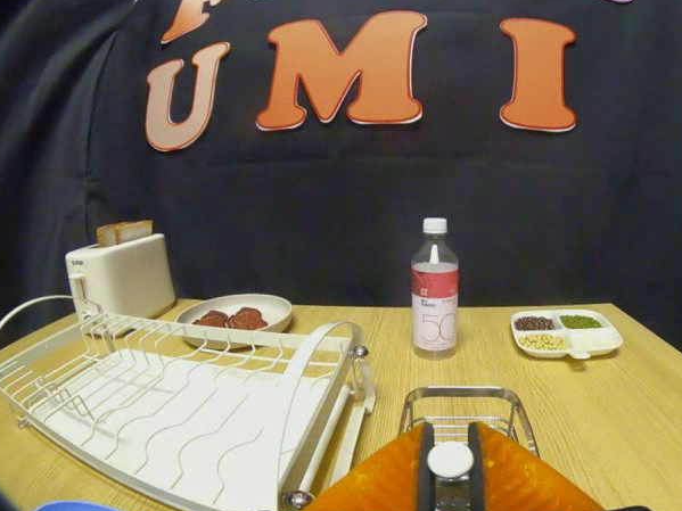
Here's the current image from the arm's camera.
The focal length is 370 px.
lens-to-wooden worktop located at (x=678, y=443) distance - 189 millimetres
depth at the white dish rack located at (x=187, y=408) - 338 millimetres
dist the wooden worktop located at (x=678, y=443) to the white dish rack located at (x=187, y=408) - 486 millimetres
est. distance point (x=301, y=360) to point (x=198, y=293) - 735 millimetres
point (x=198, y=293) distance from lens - 863 millimetres
